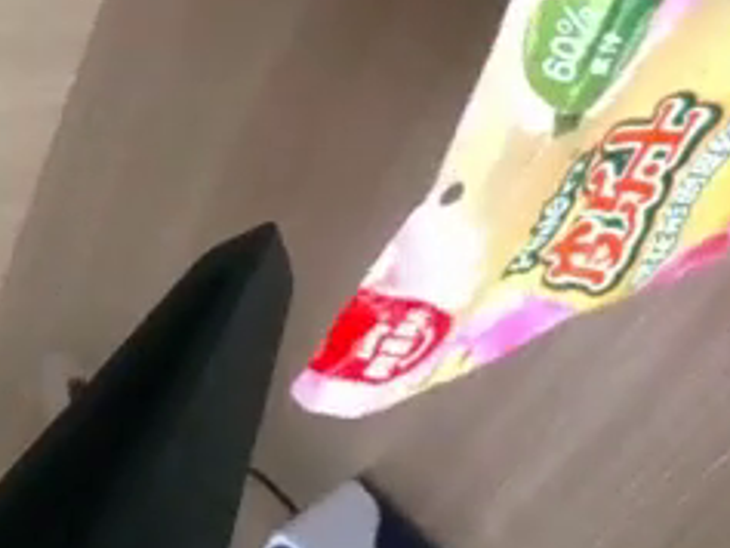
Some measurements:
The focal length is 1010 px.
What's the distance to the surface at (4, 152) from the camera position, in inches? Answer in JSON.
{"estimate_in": 24.8}
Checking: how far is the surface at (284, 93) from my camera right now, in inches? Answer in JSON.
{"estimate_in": 21.4}
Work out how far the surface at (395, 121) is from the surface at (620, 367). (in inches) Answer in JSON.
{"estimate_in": 6.4}
